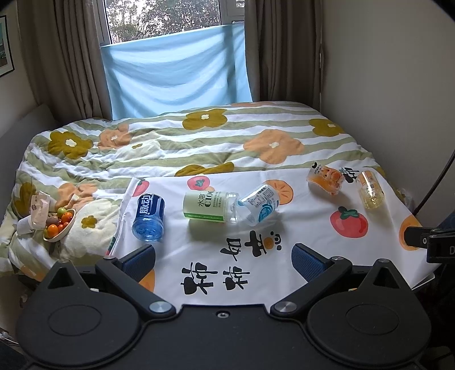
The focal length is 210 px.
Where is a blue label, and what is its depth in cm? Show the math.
Location: (150, 204)
Endpoints: (137, 205), (164, 207)
Size in pixels = √((164 - 137)² + (207 - 205)²) = 27 px
Actual size ≈ 5.6 cm
Depth = focal length · actual size / size in pixels = 210 · 5.6 / 27 = 43.6 cm
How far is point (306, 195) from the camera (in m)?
0.476
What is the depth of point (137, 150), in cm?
103.6
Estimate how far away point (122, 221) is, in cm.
44.5
